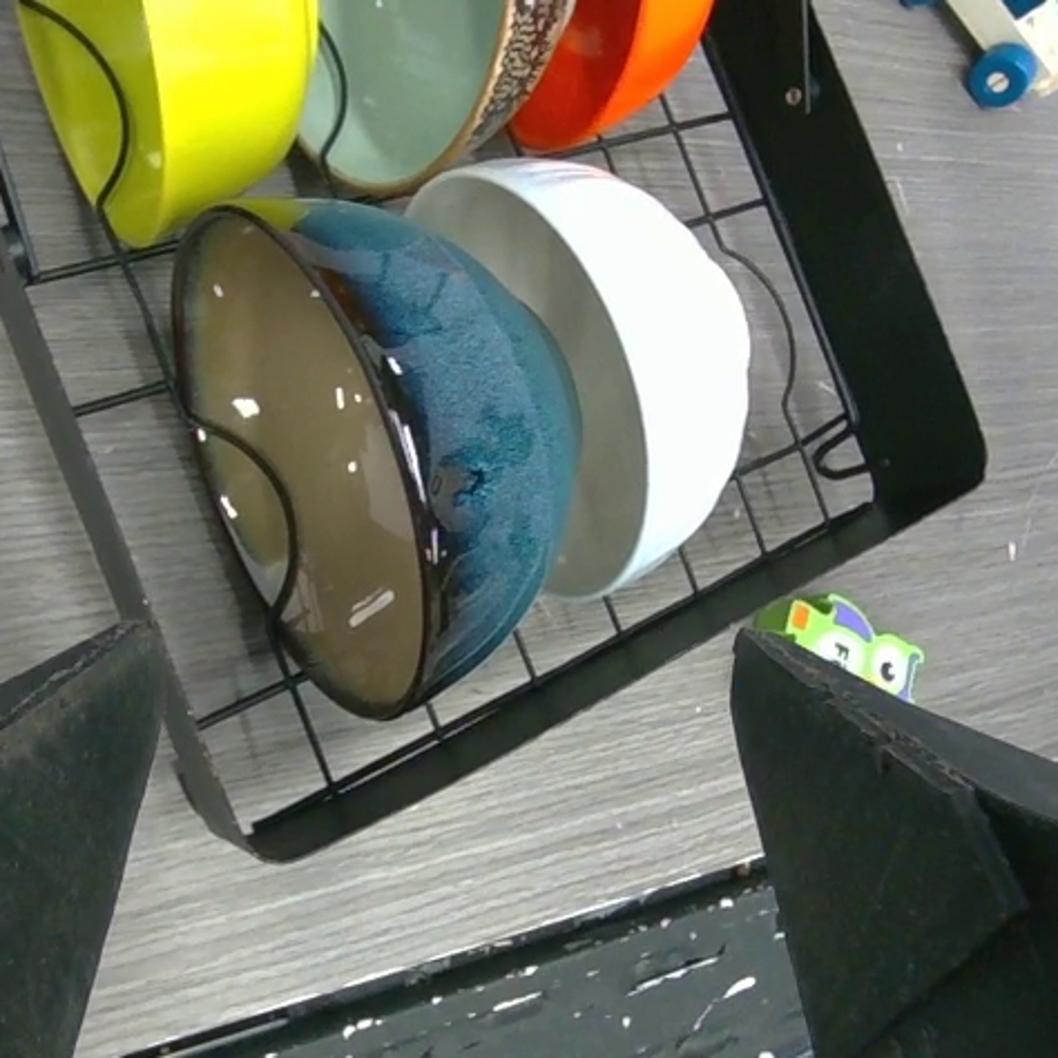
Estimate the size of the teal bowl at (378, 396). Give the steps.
Real size ≈ 10.2 cm
Edges: (273, 201), (496, 647)
Size in pixels = √((496 - 273)² + (647 - 201)²) = 499 px
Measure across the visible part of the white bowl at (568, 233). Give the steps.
Real size ≈ 9.7 cm
Edges: (539, 162), (680, 545)
Size in pixels = √((680 - 539)² + (545 - 162)²) = 408 px
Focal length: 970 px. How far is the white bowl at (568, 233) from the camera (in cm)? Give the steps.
Depth = focal length · real size / size in pixels = 970 · 9.7 / 408 = 23.1 cm
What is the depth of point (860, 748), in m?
0.102
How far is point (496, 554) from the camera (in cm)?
19.2
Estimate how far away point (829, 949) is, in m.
0.111
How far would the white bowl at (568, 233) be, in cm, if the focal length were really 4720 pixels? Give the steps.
Depth = focal length · real size / size in pixels = 4720 · 9.7 / 408 = 112.2 cm
